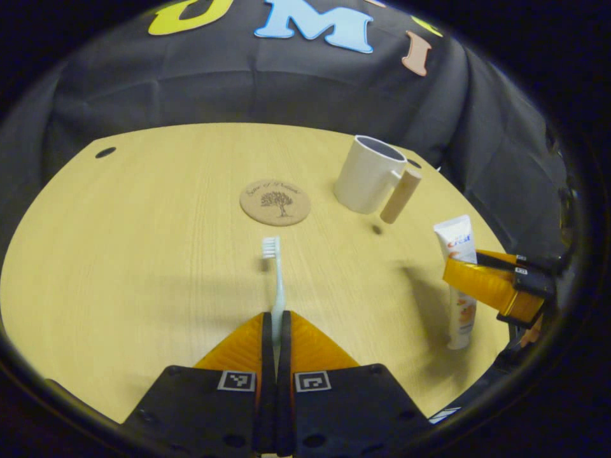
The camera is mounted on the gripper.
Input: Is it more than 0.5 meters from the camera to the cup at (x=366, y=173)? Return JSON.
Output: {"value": false}
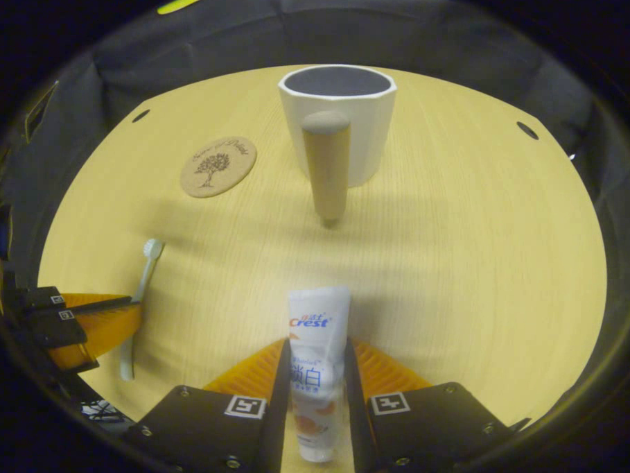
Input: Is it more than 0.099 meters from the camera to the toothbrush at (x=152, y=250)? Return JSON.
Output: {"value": true}
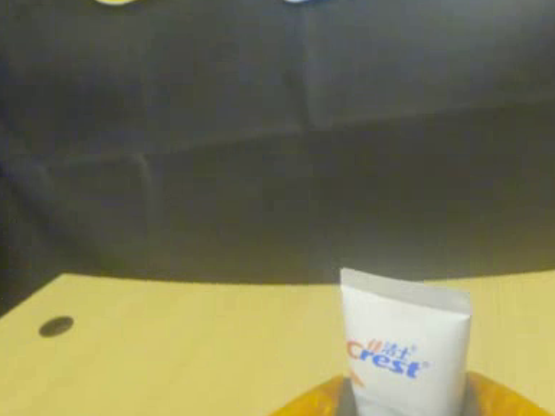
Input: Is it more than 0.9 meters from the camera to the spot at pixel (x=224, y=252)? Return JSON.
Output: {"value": false}
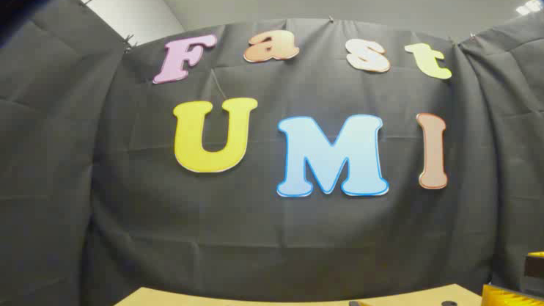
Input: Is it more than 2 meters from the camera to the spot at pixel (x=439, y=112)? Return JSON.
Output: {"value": false}
